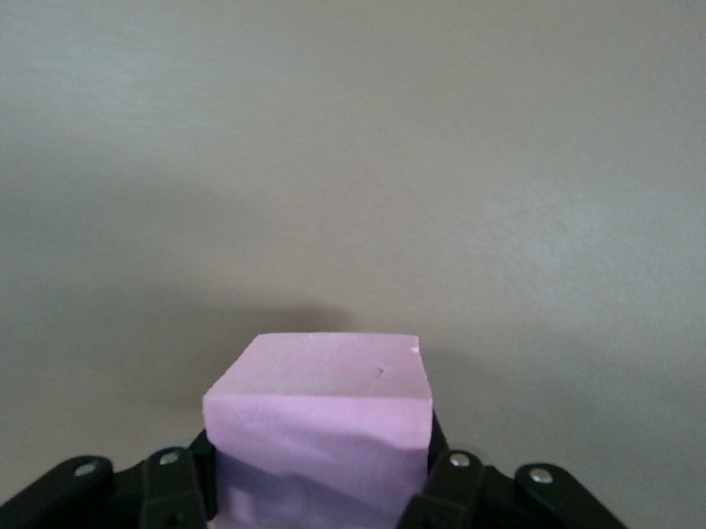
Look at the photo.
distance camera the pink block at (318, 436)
114 mm.
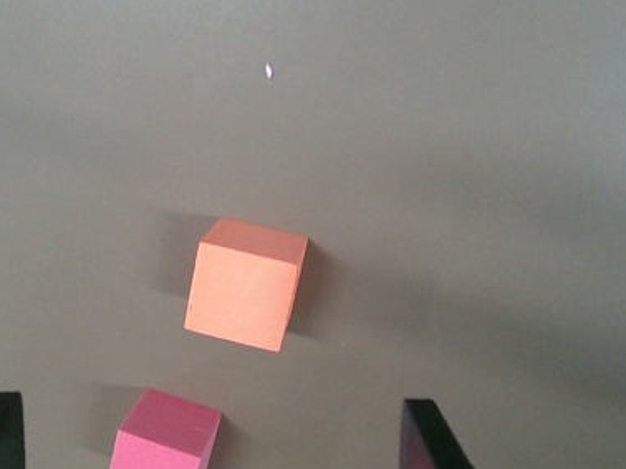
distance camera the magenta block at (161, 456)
438 mm.
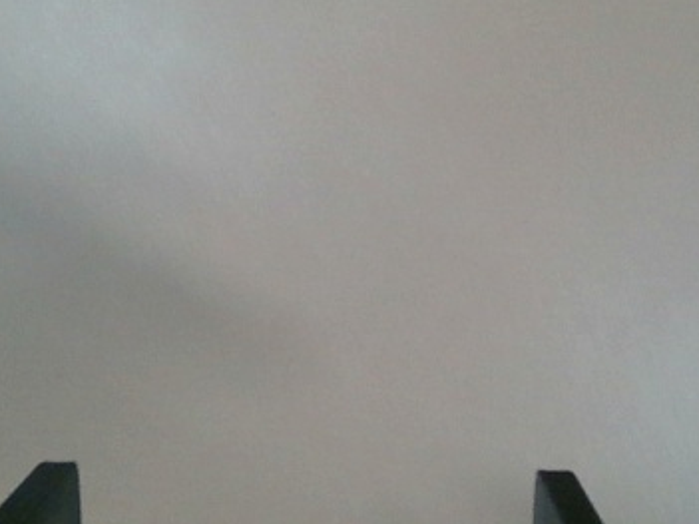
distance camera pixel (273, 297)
380 mm.
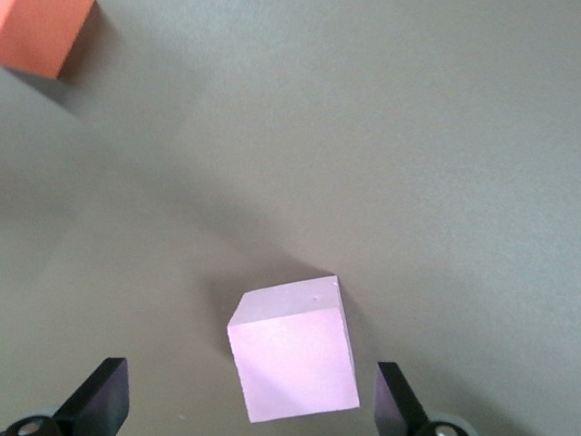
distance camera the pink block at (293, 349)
225 mm.
